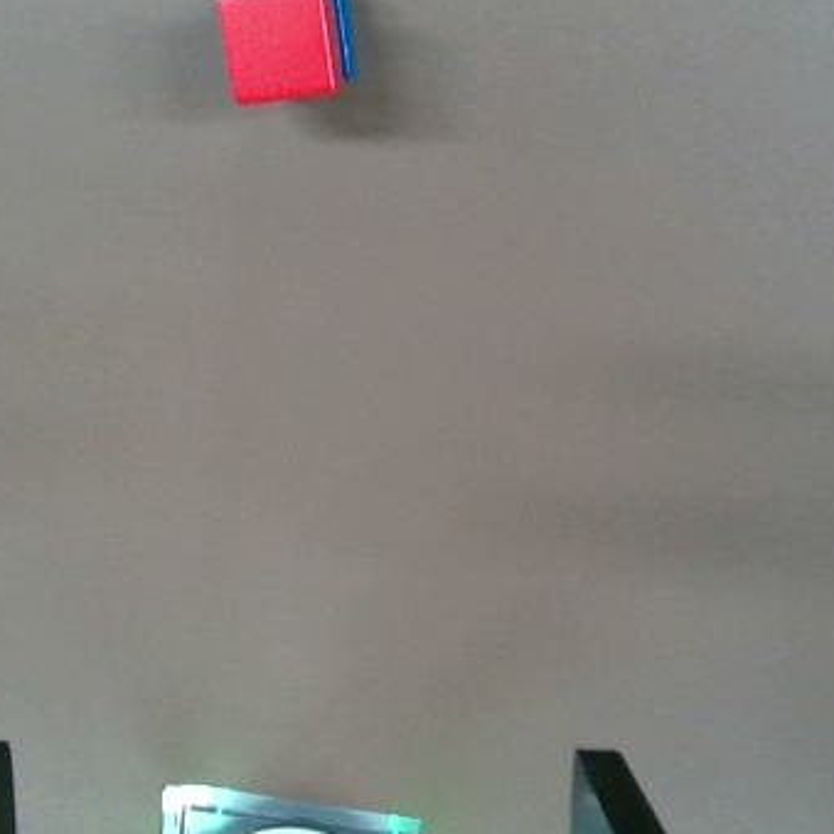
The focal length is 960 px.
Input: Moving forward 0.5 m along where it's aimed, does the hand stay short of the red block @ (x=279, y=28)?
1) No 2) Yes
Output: 1
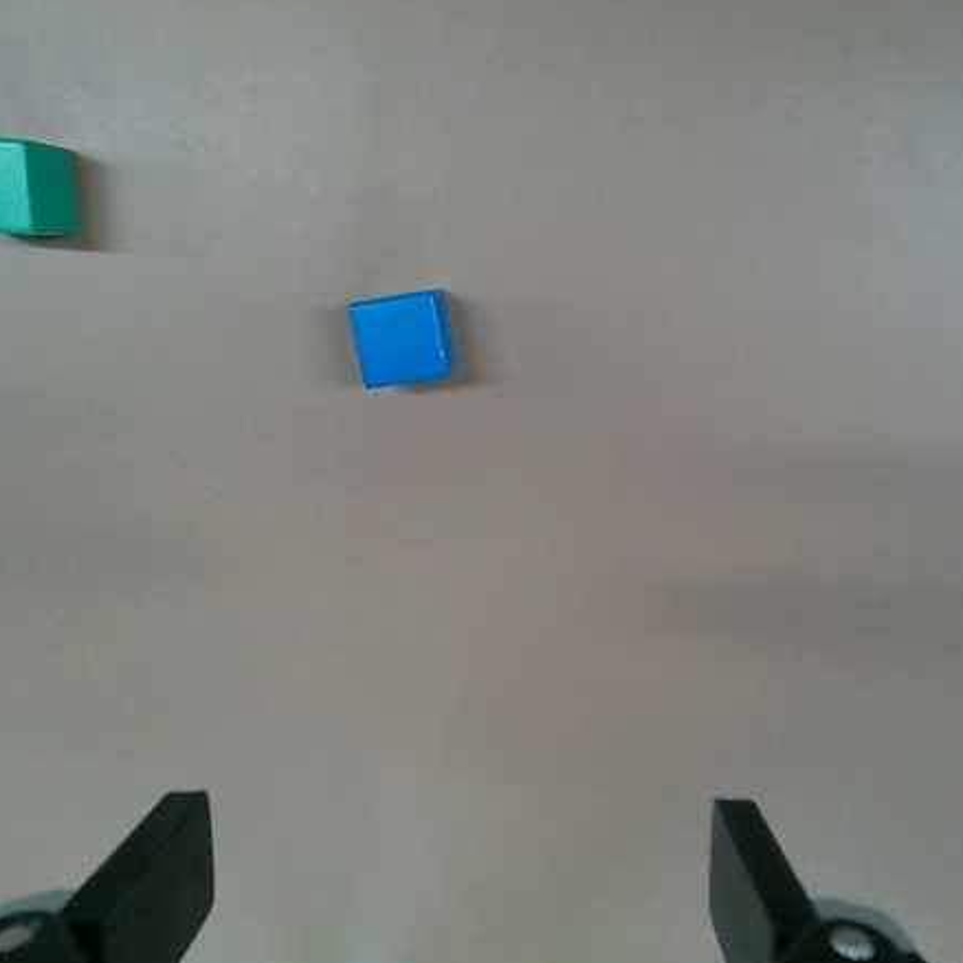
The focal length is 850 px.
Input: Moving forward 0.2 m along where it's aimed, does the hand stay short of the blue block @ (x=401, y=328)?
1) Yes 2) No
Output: 1
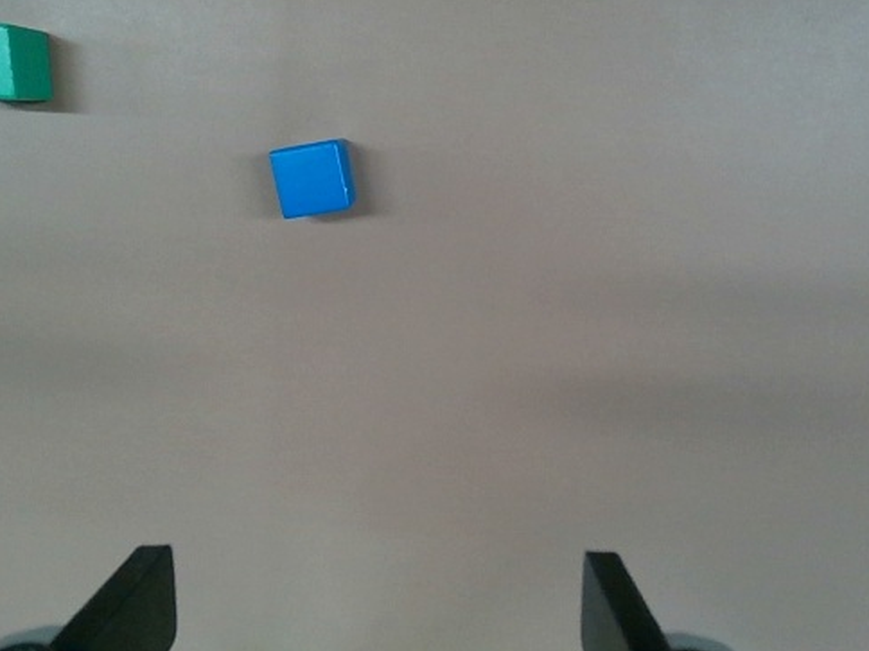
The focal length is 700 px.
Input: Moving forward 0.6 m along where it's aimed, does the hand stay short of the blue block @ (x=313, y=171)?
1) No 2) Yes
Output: 1
